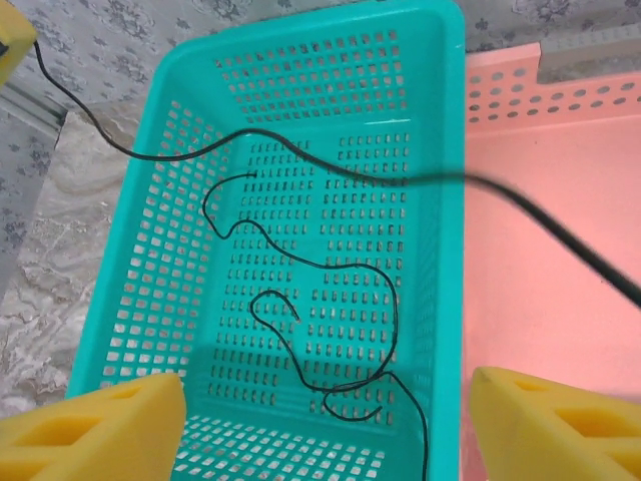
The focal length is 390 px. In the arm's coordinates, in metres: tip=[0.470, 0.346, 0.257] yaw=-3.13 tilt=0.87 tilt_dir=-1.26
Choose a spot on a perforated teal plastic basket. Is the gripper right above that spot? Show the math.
Perforated teal plastic basket: at (451, 260)
Spot straight below the gripper: (419, 391)
Gap right in the picture ≈ 0.031 m
Gap up in the picture ≈ 0.068 m
Picture right, in the arm's axes = (cos(yaw), sin(yaw)) = (cos(-3.13), sin(-3.13)) = (-1.000, -0.012)
Picture up, in the arm's axes = (-sin(yaw), cos(yaw)) = (0.012, -1.000)
Move = gap right · picture right + gap up · picture up = 0.031 · (-1.000, -0.012) + 0.068 · (0.012, -1.000) = (-0.030, -0.068) m
Goal = tip + move = (0.470, 0.346) + (-0.030, -0.068) = (0.440, 0.278) m
Length of the move = √((-0.030)² + (-0.068)²) = 0.074 m
Lined up (within 0.02 m)? 0.074 ≥ 0.02, so no
